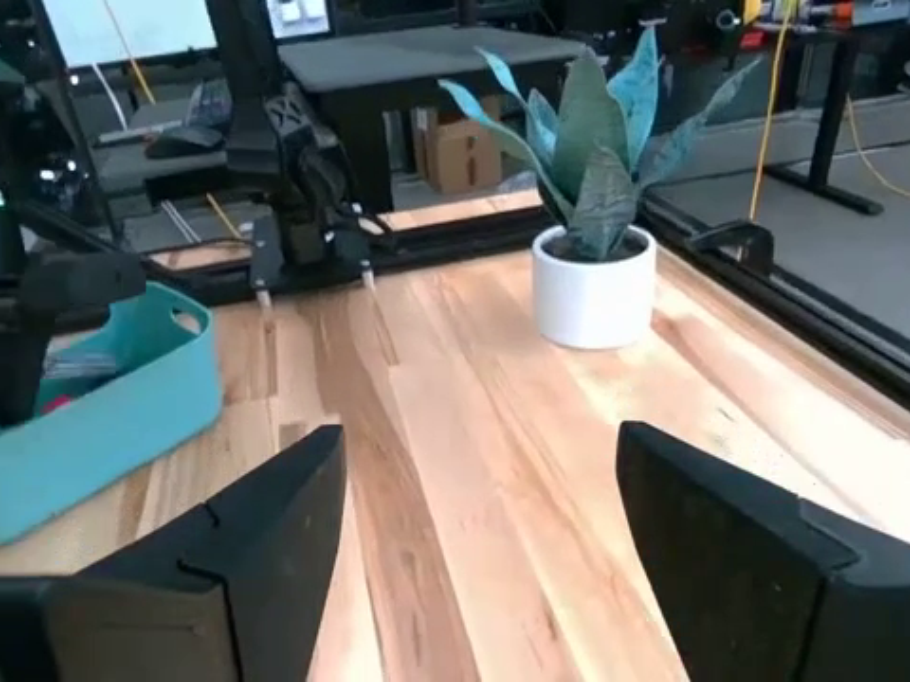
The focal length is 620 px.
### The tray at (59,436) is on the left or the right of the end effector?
My answer: left.

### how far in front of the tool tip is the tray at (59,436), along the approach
0.22m along the approach axis.

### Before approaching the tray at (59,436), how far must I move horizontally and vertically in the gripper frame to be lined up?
It's 0.23m left and 0.12m down.

